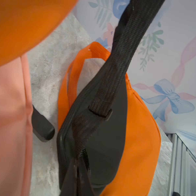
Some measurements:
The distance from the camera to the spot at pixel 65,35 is 315 mm.
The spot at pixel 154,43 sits 392 mm from the camera.
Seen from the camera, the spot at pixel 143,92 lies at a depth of 488 mm.
